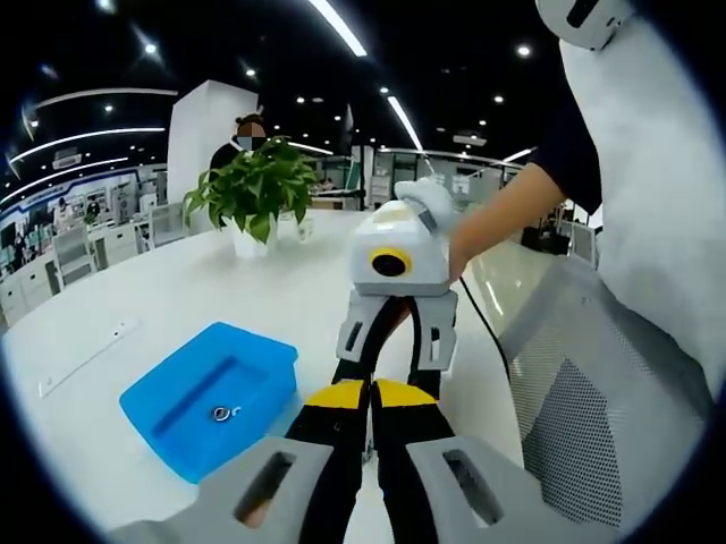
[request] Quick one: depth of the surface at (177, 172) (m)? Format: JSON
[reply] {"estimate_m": 2.39}
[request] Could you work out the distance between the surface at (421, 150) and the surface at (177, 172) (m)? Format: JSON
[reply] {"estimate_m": 5.19}
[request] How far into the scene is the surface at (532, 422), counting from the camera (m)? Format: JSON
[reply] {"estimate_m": 0.18}
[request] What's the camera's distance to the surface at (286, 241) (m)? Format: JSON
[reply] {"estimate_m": 0.82}
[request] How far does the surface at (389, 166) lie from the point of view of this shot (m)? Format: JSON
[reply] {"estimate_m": 5.43}
